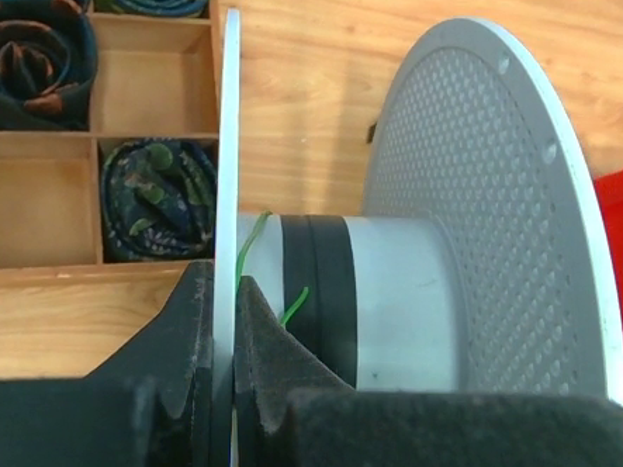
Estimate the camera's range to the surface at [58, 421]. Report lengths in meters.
0.032 meters.
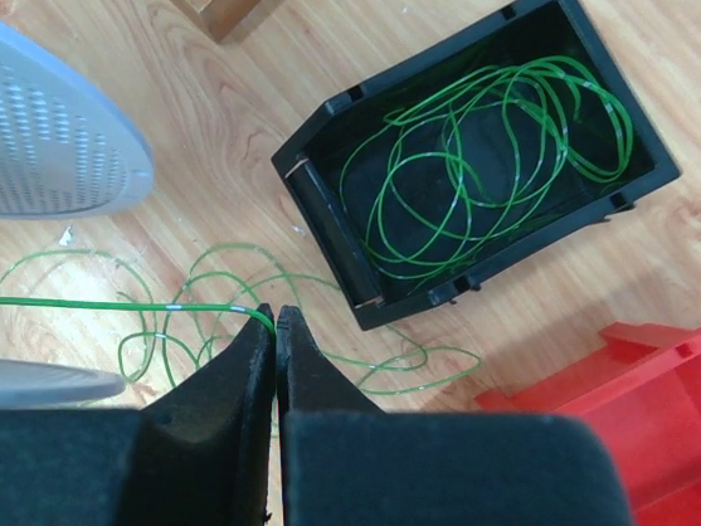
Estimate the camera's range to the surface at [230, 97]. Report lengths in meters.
0.358 meters.
